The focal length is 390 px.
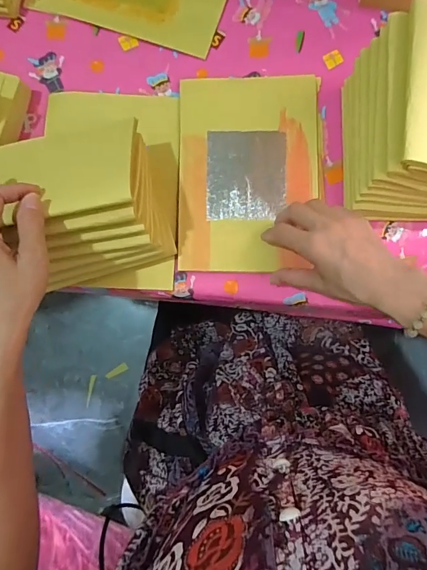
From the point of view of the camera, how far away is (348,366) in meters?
0.50

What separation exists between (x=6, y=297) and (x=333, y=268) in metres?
0.28

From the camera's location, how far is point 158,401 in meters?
0.57

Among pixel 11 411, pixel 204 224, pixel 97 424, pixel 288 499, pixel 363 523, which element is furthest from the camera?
pixel 97 424

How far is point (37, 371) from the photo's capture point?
120.2 centimetres

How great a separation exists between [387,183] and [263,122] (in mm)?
166

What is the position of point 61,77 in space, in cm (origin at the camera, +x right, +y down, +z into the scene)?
(-18.2, -25.1, 48.0)

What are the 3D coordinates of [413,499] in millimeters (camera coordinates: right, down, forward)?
(114, 122, 220)

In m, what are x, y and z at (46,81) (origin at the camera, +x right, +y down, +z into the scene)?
(-0.200, -0.245, 0.481)

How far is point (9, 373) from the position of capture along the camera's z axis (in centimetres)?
32.1

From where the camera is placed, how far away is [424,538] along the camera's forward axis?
0.20 meters

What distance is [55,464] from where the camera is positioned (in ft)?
3.85

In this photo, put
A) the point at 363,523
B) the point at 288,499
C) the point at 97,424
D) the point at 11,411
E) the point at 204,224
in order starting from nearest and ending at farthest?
the point at 363,523, the point at 288,499, the point at 11,411, the point at 204,224, the point at 97,424

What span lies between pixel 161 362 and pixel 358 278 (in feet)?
1.15

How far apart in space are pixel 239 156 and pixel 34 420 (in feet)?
3.53

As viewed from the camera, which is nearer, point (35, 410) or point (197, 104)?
point (197, 104)

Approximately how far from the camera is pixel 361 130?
405 millimetres

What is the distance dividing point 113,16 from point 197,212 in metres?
0.27

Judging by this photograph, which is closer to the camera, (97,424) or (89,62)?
(89,62)

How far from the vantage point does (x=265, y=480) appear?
27.5cm

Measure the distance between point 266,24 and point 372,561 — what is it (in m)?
0.54

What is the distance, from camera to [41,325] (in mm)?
1210

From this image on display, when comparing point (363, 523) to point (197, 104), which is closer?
point (363, 523)
